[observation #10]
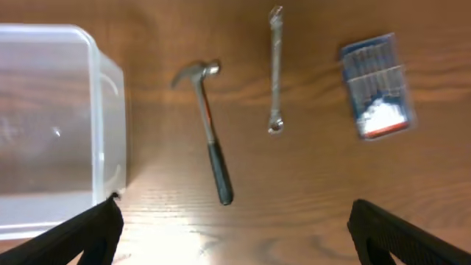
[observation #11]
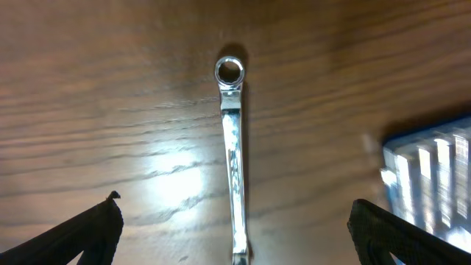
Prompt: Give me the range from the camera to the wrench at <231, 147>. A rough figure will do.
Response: 0.14m

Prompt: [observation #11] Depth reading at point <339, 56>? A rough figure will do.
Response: 0.12m

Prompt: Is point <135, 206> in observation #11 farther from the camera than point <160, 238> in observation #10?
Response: No

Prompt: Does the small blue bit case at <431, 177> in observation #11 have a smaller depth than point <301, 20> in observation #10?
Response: Yes

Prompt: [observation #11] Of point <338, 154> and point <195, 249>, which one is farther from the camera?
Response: Point <195, 249>

